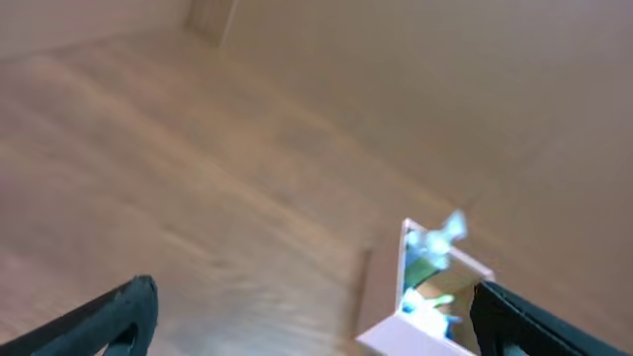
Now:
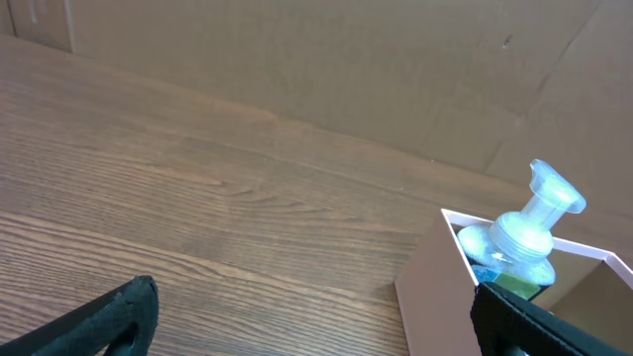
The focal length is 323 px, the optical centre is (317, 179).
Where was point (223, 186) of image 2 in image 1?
[297, 167]
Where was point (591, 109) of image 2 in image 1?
[553, 192]
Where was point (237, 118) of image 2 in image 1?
[312, 122]
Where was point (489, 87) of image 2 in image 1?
[485, 155]
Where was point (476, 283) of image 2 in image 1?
[404, 253]
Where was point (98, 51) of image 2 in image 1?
[237, 50]
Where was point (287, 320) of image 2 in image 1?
[315, 245]
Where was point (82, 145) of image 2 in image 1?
[230, 120]
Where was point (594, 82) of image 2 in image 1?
[559, 175]
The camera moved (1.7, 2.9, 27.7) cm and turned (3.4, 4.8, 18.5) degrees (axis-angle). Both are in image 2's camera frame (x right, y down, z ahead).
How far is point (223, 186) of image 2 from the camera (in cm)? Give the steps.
Same point in image 1: (297, 167)
Lens distortion: small
With the camera's turn undone = (297, 167) rotated by (-3.4, -4.8, -18.5) degrees = (270, 197)
Parallax in x = 270 - 223 = 47 px
Pixels from centre = 270 - 317 = -47 px
Depth = (focal length * move right - pixels from centre * move ahead) / parallax = (323 * 1.7 - (-47) * 27.7) / 47 = (549.1 - (-1301.9)) / 47 = 1851 / 47 = 39.4 cm
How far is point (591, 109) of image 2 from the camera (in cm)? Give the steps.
Same point in image 1: (553, 192)
Lens distortion: small
With the camera's turn undone = (553, 192) rotated by (-3.4, -4.8, -18.5) degrees = (509, 142)
Parallax in x = 509 - 591 = -82 px
Pixels from centre = 509 - 317 = 192 px
Depth = (focal length * move right - pixels from centre * move ahead) / parallax = (323 * 1.7 - 192 * 27.7) / (-82) = (549.1 - 5318.4) / (-82) = -4769.3 / (-82) = 58.2 cm
